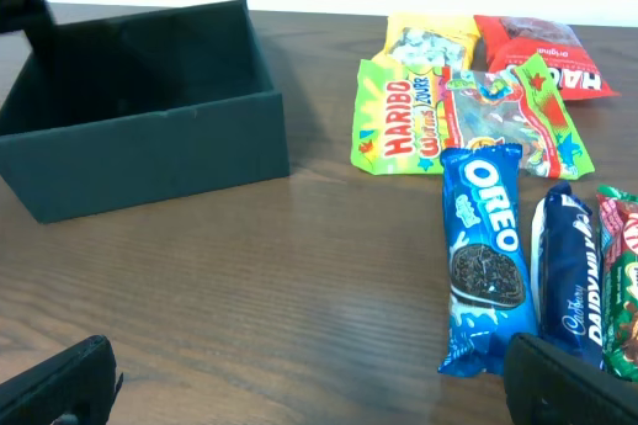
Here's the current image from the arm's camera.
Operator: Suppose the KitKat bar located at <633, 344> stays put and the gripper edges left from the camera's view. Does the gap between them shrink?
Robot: No.
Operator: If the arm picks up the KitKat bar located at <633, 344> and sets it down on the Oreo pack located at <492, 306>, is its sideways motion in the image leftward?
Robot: Yes.
